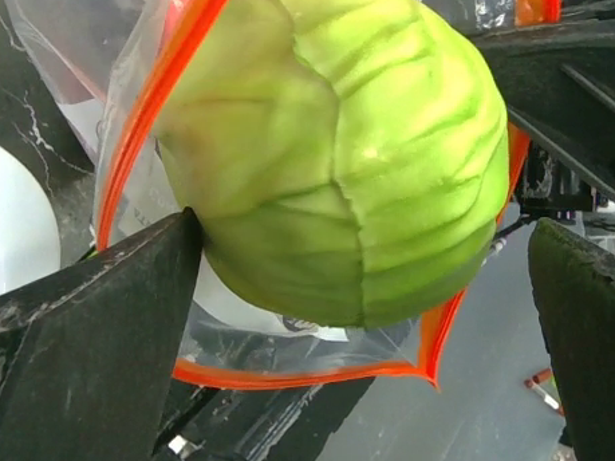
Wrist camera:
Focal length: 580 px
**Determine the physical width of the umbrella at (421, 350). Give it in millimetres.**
Not in this picture

